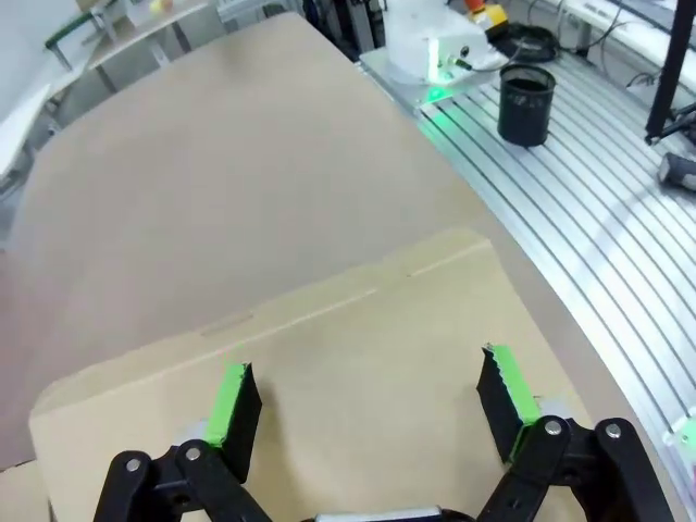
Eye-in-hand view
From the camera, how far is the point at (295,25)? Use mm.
599 millimetres
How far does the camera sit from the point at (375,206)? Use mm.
330 millimetres
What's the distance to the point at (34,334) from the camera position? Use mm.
336 millimetres
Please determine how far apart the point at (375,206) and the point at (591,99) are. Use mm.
523 millimetres
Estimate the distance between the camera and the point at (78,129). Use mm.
584 millimetres
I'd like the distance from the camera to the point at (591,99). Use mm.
558 millimetres
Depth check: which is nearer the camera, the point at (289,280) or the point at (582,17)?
the point at (289,280)
